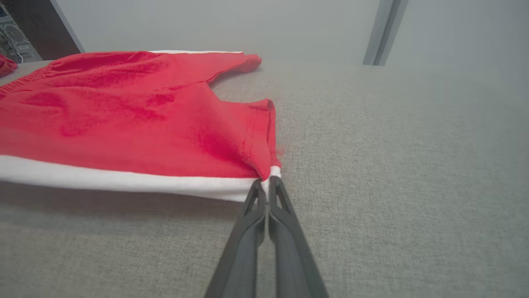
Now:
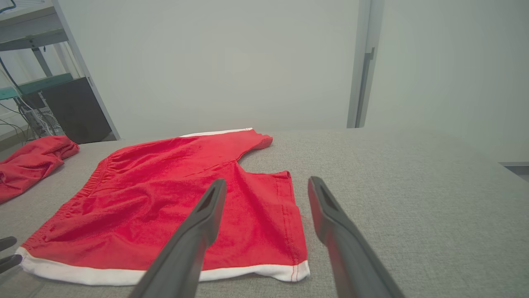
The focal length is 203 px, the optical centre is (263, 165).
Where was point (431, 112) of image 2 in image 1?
[471, 58]
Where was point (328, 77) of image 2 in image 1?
out of view
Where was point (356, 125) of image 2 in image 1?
[375, 62]
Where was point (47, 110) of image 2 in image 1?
[9, 20]
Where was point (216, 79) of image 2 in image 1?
out of view
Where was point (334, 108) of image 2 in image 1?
[351, 38]
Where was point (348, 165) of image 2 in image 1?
[350, 118]
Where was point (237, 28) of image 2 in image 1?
out of view
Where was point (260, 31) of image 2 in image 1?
out of view
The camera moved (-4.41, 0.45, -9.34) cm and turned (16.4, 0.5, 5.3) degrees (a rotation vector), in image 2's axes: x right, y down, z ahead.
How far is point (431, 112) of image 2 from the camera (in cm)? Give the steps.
In image 1: (471, 58)
Lens distortion: too large to triangulate
Estimated depth: about 67.4 cm
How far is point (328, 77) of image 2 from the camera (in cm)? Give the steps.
In image 1: out of view, so can't triangulate
Estimated depth: about 66.0 cm
